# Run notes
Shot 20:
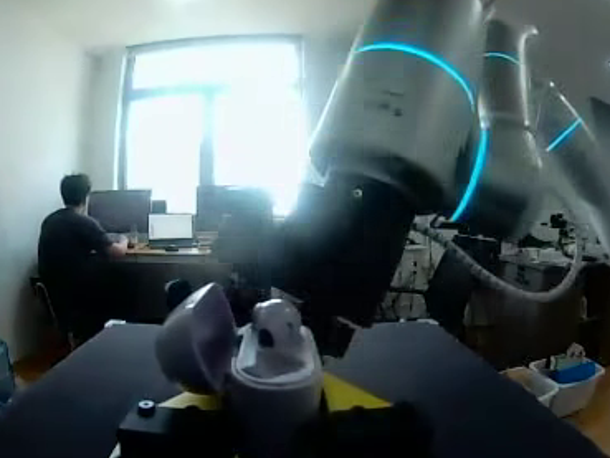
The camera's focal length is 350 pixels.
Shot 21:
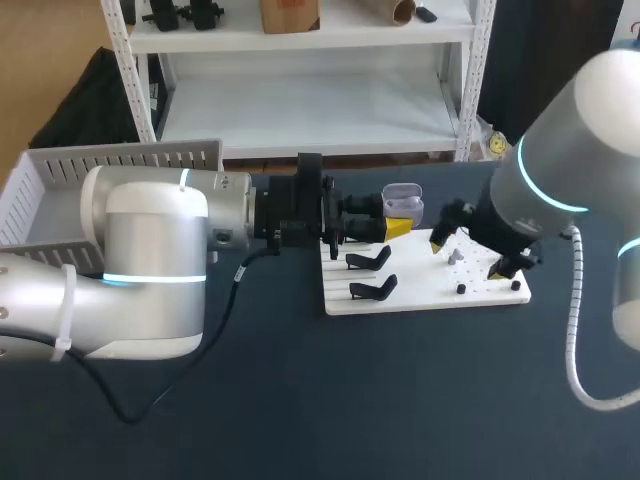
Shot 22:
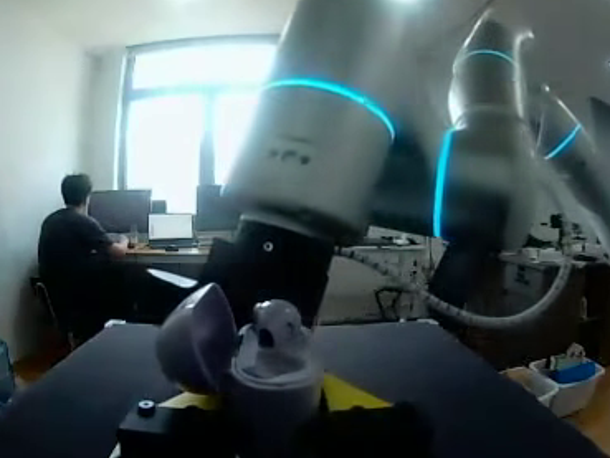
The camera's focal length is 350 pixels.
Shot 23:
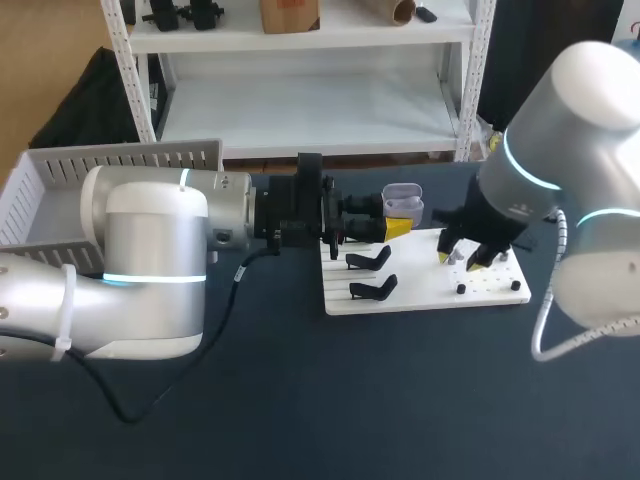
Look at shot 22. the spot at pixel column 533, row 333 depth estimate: 5ft.
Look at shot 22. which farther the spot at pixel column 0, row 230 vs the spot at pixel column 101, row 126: The spot at pixel column 101, row 126.
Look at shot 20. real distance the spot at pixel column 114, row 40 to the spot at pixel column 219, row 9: 3ft.
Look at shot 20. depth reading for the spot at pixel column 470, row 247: 5ft.
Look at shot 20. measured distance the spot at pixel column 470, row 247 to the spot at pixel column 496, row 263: 2ft.
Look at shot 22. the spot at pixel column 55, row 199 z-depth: 7ft.
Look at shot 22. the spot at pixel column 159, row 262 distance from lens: 7ft.
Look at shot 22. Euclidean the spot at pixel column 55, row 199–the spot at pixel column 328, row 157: 9ft.
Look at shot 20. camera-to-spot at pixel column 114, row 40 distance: 8ft.
